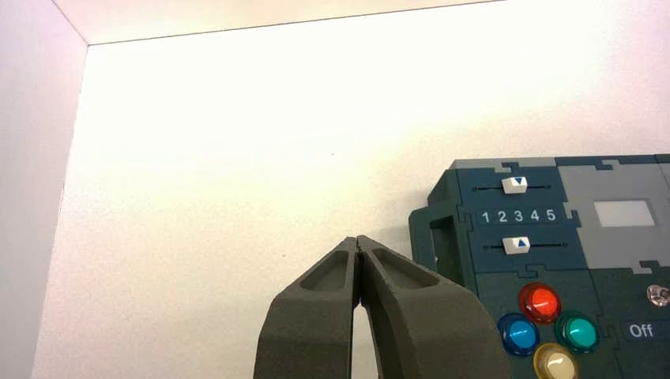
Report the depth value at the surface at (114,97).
Estimated at 47.7 cm.
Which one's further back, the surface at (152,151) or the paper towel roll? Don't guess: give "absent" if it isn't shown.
absent
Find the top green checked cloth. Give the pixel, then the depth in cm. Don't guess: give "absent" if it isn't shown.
absent
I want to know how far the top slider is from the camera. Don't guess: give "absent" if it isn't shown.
Looks like 31.0 cm.
